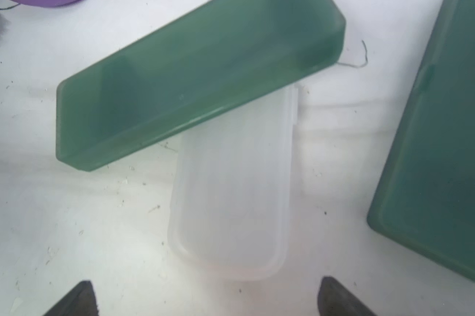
For the jaws to point directly at the translucent dark green pencil case @ column 198, row 63, the camera frame direction is up.
For the fingertips to be even with the translucent dark green pencil case @ column 198, row 63, the arm must advance 10 centimetres.
